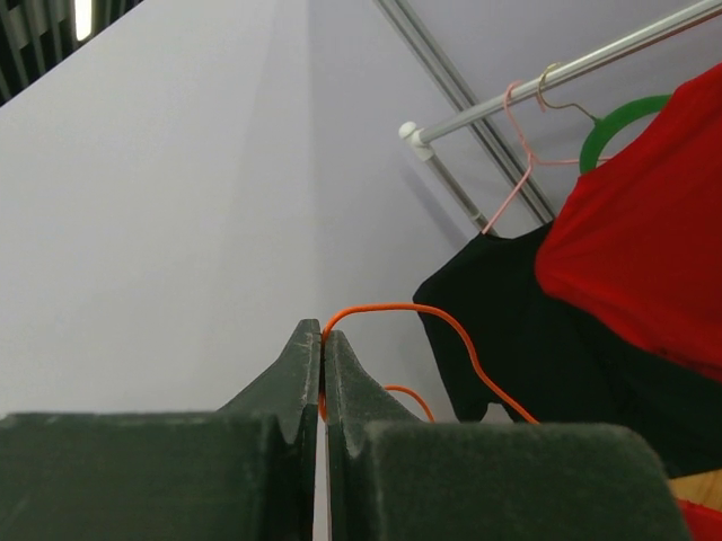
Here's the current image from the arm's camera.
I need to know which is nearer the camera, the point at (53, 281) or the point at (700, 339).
Going with the point at (53, 281).

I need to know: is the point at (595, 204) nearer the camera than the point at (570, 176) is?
Yes

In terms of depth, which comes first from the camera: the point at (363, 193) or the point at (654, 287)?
The point at (654, 287), I think.

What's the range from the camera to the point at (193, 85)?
It's roughly 66.2 centimeters from the lens.

